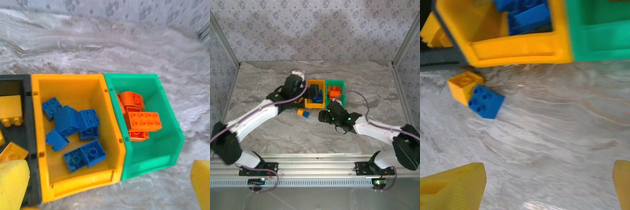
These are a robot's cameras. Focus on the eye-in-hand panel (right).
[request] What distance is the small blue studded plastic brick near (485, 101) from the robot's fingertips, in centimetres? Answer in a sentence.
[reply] The gap between the jaw tips and the small blue studded plastic brick near (485, 101) is about 13.1 cm.
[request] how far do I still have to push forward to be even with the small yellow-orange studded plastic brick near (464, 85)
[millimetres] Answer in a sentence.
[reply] In the pointing direction, the distance still to close between the jaws and the small yellow-orange studded plastic brick near (464, 85) is 135 mm.
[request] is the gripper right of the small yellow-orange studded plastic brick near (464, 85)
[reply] Yes.
